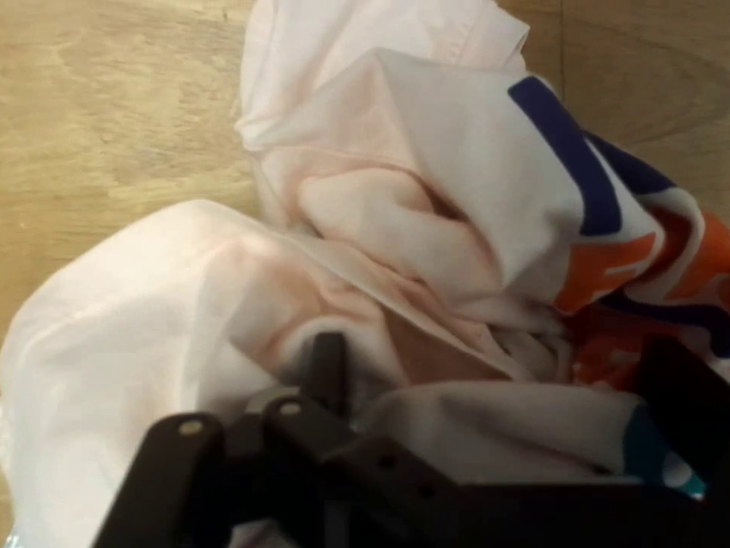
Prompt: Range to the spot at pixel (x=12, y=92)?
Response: 20.2 cm

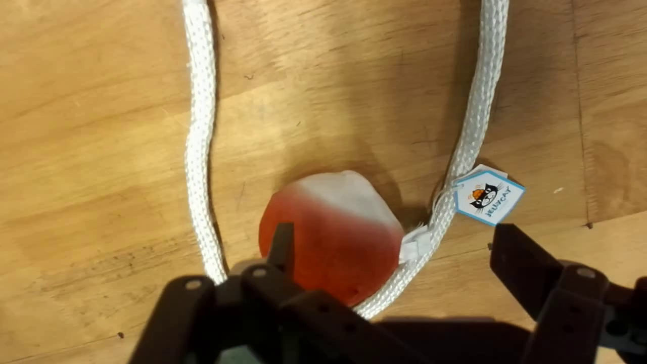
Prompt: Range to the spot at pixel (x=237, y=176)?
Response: 25.0 cm

